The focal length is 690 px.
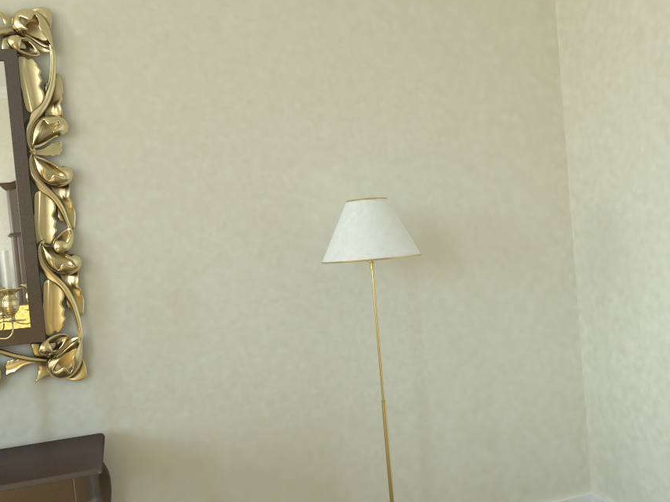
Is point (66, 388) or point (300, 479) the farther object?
point (300, 479)

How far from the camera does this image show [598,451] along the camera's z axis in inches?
126

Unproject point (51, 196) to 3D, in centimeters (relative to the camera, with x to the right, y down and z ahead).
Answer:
(-103, -20, 254)

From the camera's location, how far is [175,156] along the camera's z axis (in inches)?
107

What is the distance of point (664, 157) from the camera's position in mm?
2674

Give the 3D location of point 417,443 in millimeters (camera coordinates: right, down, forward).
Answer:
(362, 846, 3003)

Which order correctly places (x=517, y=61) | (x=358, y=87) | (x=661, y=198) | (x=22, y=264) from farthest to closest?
1. (x=517, y=61)
2. (x=358, y=87)
3. (x=661, y=198)
4. (x=22, y=264)

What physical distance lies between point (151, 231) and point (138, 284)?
209 mm

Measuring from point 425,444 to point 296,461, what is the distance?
1.92 ft

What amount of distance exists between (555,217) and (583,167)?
0.26 m

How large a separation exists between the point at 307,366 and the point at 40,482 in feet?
3.68

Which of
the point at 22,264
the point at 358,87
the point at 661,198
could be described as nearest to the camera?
the point at 22,264

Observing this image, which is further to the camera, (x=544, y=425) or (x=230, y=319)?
(x=544, y=425)

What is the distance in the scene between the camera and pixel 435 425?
3029mm

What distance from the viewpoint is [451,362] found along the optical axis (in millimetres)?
3059

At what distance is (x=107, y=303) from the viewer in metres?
2.64

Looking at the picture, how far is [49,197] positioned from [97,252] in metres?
0.26

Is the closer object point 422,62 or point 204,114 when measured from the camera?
point 204,114

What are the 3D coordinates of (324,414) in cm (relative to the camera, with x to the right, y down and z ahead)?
(-5, 68, 288)

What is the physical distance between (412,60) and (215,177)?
101 centimetres

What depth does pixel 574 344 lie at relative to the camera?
3.25 m

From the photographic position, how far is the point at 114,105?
8.72ft

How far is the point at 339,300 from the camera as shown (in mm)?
2908
